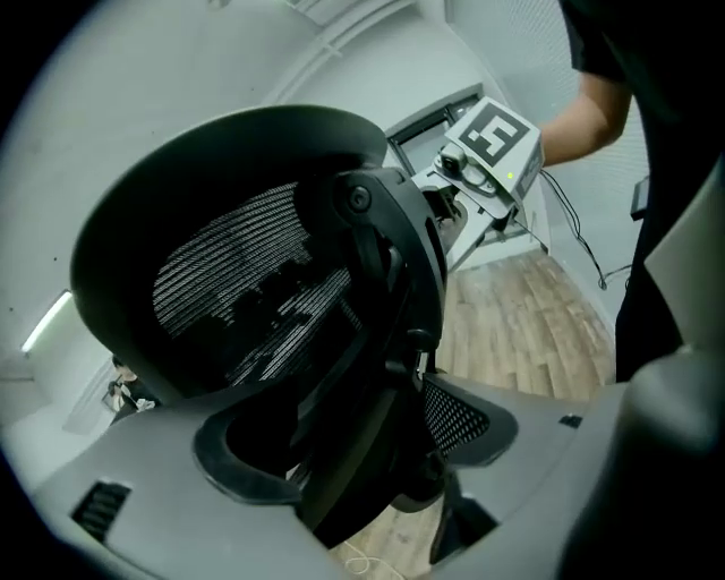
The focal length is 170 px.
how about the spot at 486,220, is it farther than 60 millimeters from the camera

yes

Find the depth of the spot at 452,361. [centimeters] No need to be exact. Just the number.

109

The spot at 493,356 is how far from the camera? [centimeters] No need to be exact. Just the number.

93

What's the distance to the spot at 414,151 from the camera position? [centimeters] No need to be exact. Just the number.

170

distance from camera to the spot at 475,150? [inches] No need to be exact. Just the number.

4

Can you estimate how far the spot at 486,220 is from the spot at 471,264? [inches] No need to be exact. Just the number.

87

